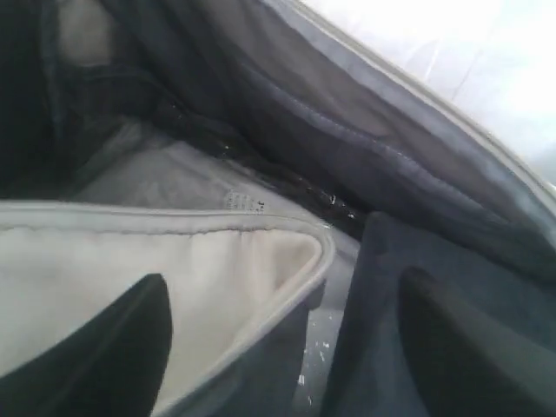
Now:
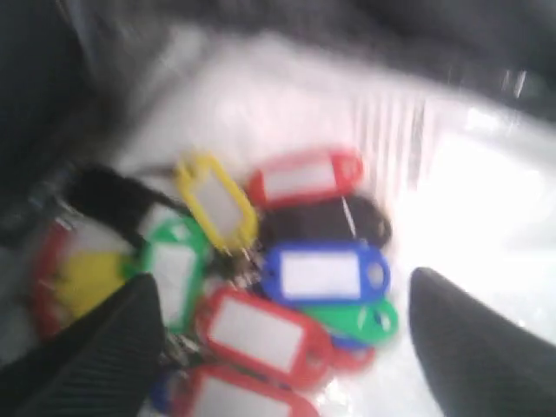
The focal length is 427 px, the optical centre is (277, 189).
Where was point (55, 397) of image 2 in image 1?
on the gripper
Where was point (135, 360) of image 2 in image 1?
on the gripper
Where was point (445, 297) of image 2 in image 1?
on the gripper
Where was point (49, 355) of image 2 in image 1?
on the gripper
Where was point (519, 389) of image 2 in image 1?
on the gripper
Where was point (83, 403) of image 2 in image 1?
on the gripper
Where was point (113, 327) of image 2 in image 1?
on the gripper
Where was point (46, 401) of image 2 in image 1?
on the gripper
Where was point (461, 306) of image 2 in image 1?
on the gripper
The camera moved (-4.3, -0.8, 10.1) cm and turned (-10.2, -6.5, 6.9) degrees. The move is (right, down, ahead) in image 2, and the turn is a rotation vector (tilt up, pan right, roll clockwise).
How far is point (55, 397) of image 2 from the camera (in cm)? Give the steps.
In image 1: it moves with the camera, so can't triangulate
Depth ≈ 6.8 cm
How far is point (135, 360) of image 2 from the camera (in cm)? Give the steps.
In image 1: it moves with the camera, so can't triangulate
Depth ≈ 10.2 cm
